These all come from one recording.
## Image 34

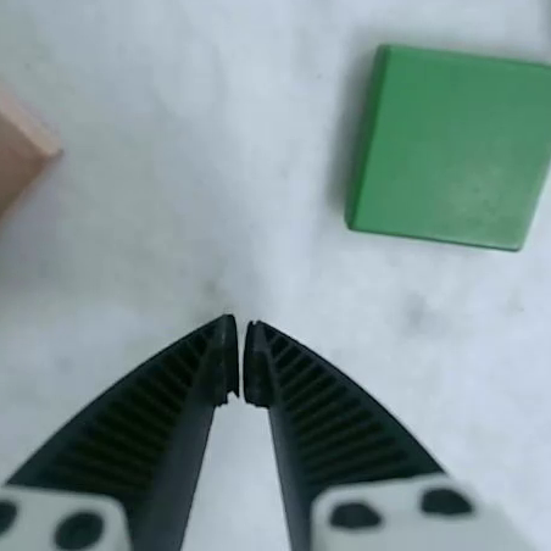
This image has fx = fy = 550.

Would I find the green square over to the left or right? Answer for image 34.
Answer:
right
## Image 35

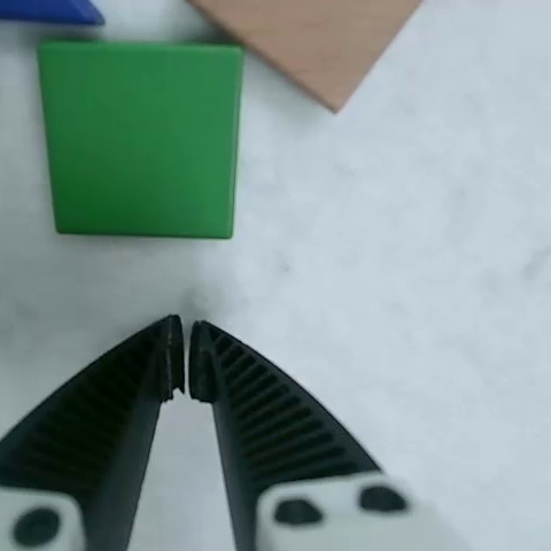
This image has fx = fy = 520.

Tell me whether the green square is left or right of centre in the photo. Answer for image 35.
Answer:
left
